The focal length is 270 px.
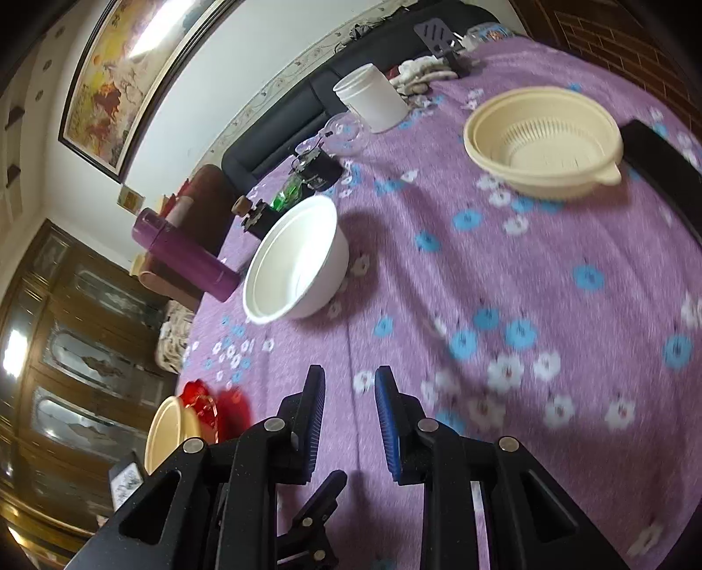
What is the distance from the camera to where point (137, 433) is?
2.083 meters

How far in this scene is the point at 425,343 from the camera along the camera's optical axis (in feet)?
0.609

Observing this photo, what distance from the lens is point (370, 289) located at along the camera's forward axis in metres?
0.249

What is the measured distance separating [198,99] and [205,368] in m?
1.809

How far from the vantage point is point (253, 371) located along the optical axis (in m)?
0.315

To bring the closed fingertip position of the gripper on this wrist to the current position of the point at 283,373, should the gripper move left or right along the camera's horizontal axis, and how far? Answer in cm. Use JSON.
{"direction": "left", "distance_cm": 6.9}

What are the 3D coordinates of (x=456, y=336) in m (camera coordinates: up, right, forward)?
(-0.023, 0.075, 0.174)

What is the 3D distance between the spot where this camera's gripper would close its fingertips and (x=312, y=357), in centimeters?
13.9

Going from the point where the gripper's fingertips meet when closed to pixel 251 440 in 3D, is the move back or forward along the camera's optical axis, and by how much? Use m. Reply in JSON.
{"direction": "back", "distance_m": 0.060}

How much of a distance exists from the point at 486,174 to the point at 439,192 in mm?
53

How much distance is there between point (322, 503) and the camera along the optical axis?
5.65 inches

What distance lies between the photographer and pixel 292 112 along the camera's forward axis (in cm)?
118.8

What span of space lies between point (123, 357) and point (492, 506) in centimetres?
353.8

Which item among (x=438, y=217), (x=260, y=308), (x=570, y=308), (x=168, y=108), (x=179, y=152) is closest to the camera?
(x=570, y=308)

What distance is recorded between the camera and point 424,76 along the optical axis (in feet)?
1.110

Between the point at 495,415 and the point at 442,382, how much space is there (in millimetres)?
43

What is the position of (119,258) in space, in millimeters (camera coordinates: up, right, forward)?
(563, -2860, 2471)

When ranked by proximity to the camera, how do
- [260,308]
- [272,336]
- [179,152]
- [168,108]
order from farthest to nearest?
1. [179,152]
2. [168,108]
3. [272,336]
4. [260,308]

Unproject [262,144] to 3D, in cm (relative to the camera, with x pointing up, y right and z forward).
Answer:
(93.6, -49.6, 134.3)

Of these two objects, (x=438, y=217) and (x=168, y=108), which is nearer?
(x=438, y=217)

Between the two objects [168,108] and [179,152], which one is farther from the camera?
[179,152]

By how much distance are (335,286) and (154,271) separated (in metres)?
1.355

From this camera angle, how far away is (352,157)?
38.0cm

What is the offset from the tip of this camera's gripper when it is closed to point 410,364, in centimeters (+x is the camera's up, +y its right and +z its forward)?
(-0.8, 4.5, 6.0)

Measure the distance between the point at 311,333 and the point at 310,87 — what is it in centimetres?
142.0

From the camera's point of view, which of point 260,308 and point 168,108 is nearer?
point 260,308

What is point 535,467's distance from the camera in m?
0.052
